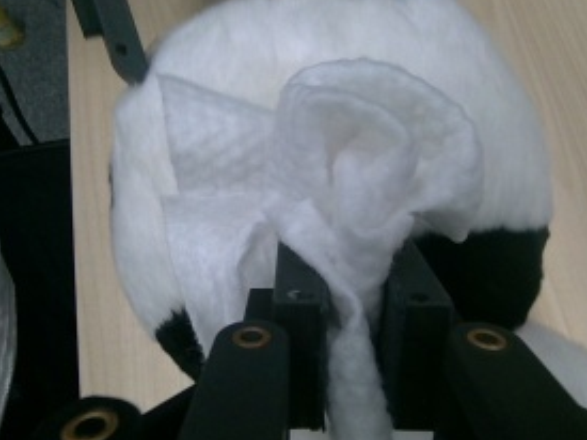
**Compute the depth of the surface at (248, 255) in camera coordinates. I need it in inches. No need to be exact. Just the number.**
4

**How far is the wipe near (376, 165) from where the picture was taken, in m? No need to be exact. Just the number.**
0.09

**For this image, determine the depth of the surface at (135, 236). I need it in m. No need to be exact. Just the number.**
0.13

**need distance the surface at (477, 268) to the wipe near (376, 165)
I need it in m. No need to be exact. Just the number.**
0.04

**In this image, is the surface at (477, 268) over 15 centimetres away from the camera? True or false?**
false

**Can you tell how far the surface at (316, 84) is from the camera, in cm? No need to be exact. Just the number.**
9

